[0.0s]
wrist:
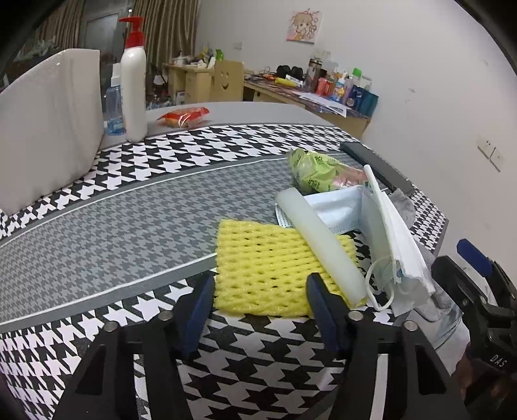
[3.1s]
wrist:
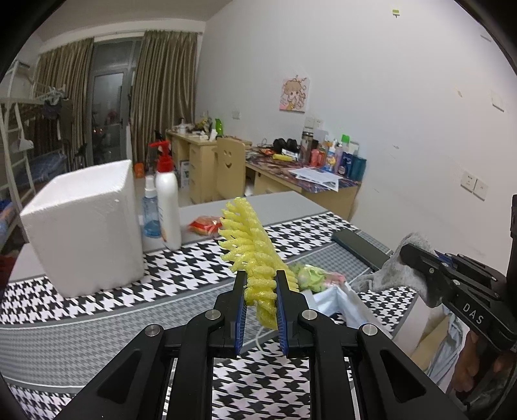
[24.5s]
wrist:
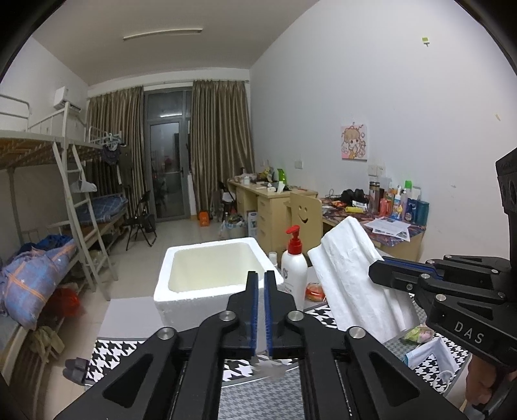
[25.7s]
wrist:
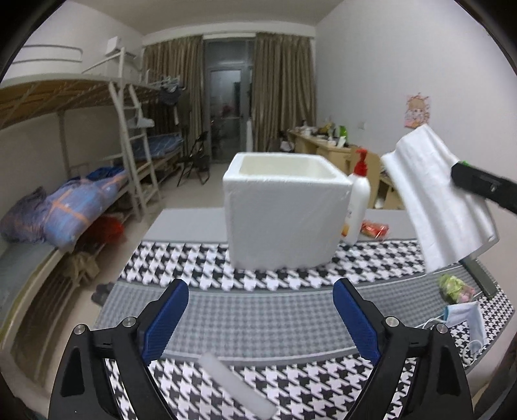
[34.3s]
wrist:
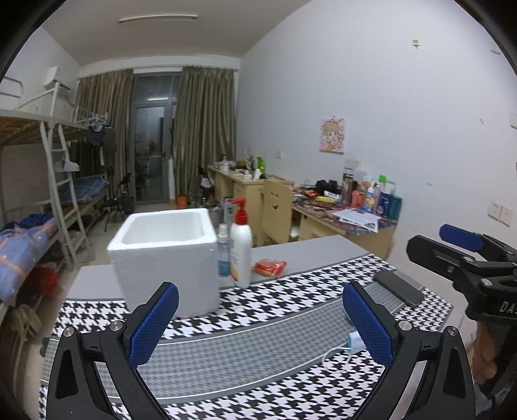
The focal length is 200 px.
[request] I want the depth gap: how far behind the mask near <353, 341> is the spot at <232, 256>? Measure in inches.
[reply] 6.5 in.
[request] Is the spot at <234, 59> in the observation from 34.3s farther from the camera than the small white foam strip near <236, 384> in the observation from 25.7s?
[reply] Yes.
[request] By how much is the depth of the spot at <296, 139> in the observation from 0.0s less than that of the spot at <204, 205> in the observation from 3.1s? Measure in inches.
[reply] 8.2 in.
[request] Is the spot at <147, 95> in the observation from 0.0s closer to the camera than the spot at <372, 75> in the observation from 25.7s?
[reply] No.
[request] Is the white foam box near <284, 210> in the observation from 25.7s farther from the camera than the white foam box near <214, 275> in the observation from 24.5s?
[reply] No.
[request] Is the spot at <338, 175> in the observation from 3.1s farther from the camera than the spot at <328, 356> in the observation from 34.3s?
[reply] Yes.
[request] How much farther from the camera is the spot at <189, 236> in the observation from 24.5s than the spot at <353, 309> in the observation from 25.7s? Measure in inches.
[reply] 111.6 in.
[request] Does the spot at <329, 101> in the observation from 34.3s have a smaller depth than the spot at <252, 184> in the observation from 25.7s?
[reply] No.
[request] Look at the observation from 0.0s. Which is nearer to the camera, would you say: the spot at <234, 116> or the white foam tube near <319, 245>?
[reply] The white foam tube near <319, 245>.
